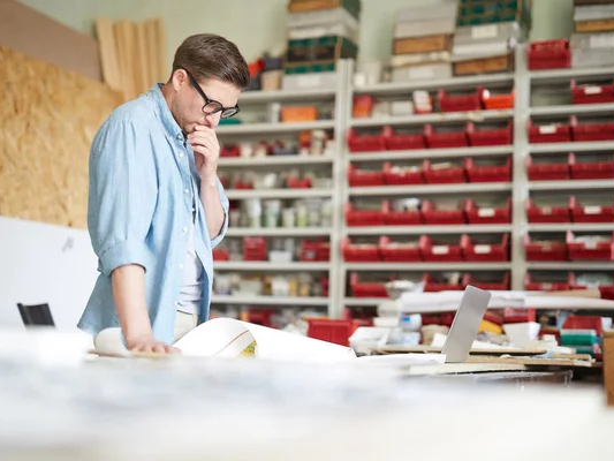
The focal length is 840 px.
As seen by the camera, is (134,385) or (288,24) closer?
(134,385)

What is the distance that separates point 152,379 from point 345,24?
18.0 feet

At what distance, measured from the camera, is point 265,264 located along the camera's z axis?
584 cm

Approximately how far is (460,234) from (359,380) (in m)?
5.10

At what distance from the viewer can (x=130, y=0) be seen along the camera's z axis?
673 cm

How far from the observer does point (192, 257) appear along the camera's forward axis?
1875mm

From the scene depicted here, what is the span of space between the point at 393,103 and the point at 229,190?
1304 millimetres

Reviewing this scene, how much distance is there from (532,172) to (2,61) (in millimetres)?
3263

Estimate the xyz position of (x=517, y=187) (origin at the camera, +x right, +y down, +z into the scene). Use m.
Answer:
(1.32, -0.27, 5.25)

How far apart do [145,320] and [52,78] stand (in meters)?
4.17

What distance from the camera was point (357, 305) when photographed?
18.9 ft

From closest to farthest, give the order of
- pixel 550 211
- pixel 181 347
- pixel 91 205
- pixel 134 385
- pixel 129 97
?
1. pixel 134 385
2. pixel 181 347
3. pixel 91 205
4. pixel 550 211
5. pixel 129 97

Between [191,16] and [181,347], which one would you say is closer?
[181,347]

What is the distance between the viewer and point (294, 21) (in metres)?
5.87

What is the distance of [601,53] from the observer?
5120mm

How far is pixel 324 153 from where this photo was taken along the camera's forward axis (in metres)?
5.81

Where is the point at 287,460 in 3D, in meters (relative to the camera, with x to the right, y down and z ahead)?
(-0.01, 0.08, 0.31)

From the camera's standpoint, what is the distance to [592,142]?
16.8 ft

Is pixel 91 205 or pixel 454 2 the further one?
pixel 454 2

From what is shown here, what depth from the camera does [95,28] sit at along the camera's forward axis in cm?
646

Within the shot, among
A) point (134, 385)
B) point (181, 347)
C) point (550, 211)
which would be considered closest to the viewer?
point (134, 385)

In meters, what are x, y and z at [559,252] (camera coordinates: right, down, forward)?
(1.53, 0.14, 5.08)

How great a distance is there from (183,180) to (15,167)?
334cm
